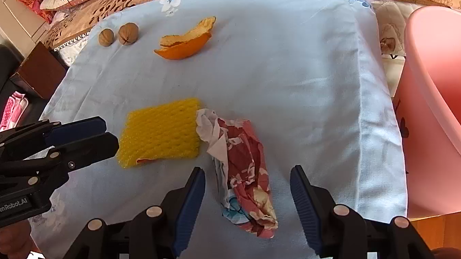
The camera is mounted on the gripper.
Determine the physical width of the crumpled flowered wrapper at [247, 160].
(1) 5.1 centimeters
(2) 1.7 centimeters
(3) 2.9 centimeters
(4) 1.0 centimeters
3
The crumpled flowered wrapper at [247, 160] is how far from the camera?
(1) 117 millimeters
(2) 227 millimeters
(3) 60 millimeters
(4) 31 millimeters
1
